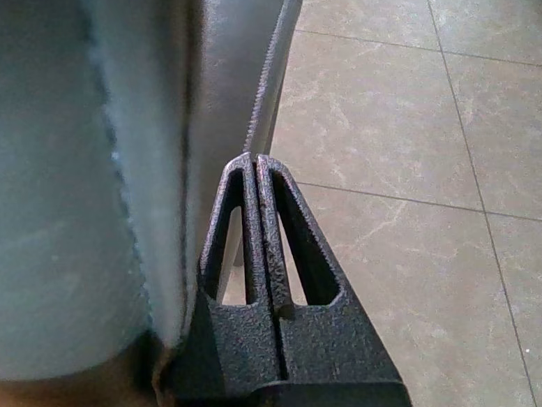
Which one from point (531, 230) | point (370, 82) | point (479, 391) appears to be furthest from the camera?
point (370, 82)

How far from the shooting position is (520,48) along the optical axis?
145.3 cm

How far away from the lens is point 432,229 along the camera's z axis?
99.4 centimetres

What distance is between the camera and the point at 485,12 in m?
1.564

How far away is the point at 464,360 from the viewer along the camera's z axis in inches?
32.66

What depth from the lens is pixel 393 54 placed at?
1.366 m

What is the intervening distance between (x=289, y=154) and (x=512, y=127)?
612 millimetres

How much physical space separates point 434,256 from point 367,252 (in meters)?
0.138

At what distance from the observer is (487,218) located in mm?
1034

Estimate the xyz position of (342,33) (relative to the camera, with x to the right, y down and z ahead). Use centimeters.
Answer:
(22.0, -52.5, 139.9)

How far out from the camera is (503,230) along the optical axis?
1.018 m

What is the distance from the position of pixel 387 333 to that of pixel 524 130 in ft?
2.399

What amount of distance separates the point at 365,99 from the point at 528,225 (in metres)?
0.485

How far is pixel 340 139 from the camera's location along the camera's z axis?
3.664ft

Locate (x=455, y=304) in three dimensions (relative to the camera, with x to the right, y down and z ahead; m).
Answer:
(0.346, 0.189, 0.894)

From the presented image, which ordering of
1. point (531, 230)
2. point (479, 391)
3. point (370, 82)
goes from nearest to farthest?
point (479, 391) → point (531, 230) → point (370, 82)

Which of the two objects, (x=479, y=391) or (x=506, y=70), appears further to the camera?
(x=506, y=70)

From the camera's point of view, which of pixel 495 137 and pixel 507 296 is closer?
pixel 507 296

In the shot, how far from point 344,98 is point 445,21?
55.9 centimetres

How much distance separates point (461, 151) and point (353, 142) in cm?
26.9

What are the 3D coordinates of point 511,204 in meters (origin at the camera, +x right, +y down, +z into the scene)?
(0.536, 0.002, 1.066)

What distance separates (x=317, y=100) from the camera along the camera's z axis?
1191 mm

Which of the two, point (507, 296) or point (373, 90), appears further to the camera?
point (373, 90)
